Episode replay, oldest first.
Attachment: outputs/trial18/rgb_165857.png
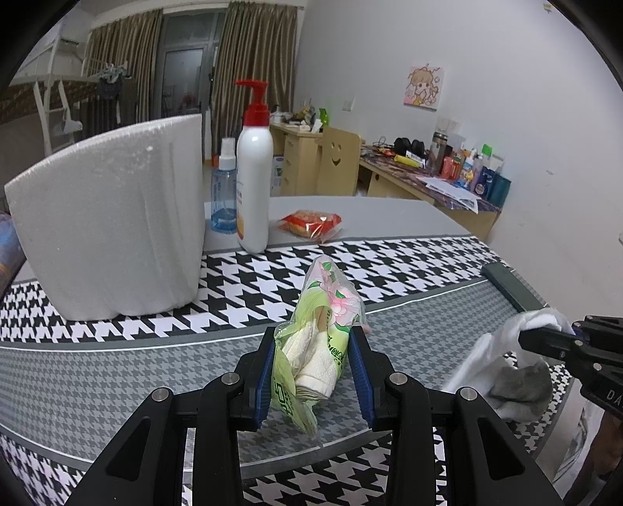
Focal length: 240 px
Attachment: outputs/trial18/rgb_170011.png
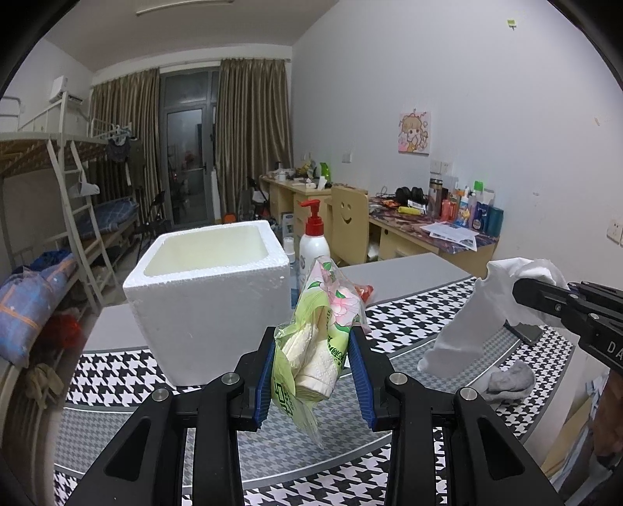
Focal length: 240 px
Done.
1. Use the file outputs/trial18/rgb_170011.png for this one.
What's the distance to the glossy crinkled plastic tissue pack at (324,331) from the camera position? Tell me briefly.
That's 4.1 inches.
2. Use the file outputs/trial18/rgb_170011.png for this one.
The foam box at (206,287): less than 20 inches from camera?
Yes
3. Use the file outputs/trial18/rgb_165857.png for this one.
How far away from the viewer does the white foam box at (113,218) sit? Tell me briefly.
Roughly 4.7 inches from the viewpoint.
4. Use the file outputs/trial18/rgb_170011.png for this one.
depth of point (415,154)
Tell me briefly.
The camera is 54.8 inches from point (415,154).
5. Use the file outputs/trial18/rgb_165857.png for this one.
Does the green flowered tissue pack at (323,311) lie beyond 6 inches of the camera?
No
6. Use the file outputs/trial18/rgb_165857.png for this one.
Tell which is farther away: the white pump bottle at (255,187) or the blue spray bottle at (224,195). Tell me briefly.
The blue spray bottle.
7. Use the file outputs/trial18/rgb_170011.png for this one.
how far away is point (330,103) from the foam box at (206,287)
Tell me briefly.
It's about 108.0 inches.
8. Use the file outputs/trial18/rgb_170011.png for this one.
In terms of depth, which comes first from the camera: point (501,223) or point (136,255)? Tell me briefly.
Closer: point (501,223)
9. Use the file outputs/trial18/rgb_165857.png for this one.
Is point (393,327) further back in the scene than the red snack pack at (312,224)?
No
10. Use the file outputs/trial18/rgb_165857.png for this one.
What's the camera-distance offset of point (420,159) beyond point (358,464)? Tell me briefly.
36.4 inches behind.
